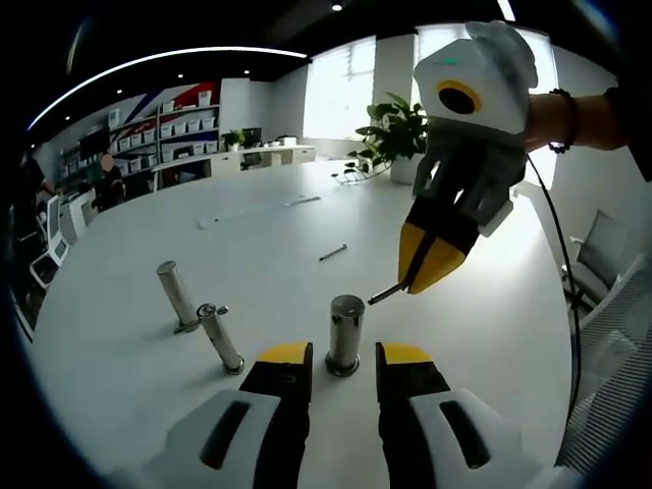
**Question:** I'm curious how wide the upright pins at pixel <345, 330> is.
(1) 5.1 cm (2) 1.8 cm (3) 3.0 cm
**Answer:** 2

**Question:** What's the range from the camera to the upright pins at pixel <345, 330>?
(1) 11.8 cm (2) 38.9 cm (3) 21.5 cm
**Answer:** 1

